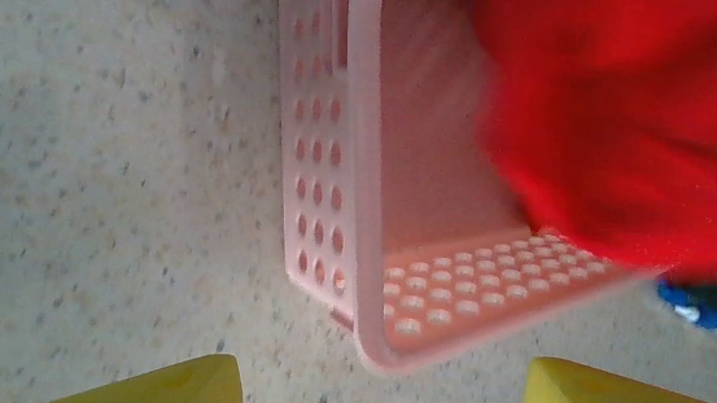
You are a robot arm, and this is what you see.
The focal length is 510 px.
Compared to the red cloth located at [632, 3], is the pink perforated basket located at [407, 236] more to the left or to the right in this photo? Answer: left
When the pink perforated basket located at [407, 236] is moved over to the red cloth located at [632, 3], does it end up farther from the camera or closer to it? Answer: closer
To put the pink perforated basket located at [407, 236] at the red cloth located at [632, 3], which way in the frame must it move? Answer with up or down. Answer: up
